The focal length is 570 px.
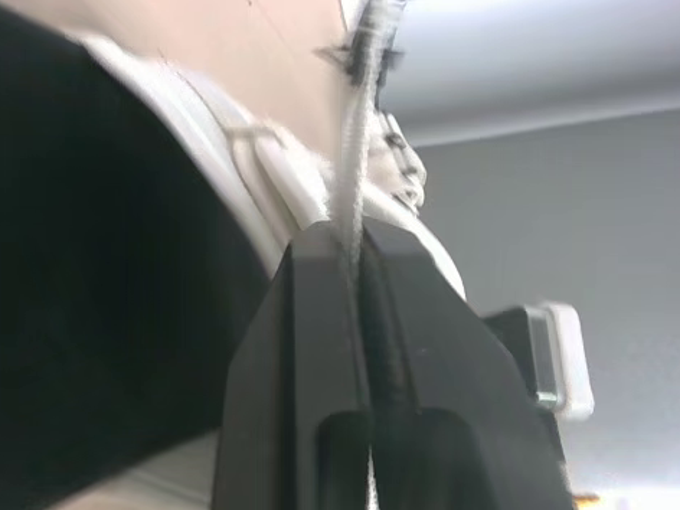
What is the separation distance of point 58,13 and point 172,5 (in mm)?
84

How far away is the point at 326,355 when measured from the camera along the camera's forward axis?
63mm

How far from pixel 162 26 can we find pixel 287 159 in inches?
5.08

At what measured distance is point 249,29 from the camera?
31.6cm

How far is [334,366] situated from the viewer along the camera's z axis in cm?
6.2

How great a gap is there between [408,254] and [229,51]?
234 millimetres

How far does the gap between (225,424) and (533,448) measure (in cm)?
3.2

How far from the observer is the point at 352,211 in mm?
86

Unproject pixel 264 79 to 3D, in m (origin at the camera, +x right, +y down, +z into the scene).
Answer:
(-0.045, -0.104, 0.331)

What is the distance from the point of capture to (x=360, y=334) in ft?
0.219

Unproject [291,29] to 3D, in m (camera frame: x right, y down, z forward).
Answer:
(-0.037, -0.172, 0.422)

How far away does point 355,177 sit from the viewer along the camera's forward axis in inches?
3.50

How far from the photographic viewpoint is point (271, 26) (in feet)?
1.192

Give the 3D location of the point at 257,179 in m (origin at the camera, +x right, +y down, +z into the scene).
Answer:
(-0.016, -0.015, 0.110)

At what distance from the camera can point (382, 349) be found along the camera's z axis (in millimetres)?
66

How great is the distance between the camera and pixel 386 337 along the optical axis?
0.217ft
